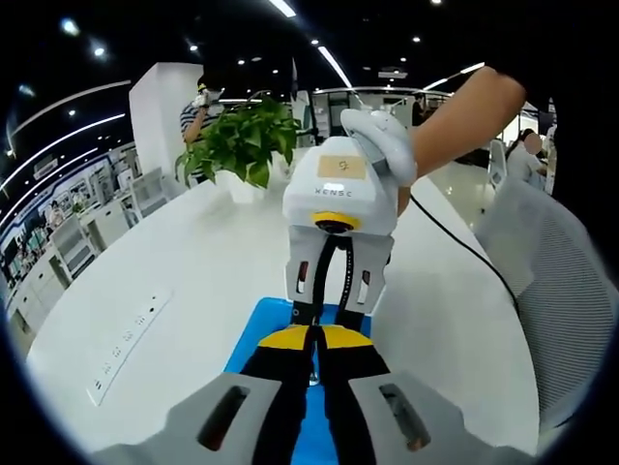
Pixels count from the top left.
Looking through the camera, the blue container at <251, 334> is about 18.8 cm away.
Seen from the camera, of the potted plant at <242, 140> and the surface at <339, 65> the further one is the surface at <339, 65>.
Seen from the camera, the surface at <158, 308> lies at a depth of 26.7 cm.
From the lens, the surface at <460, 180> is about 300.3 cm away.
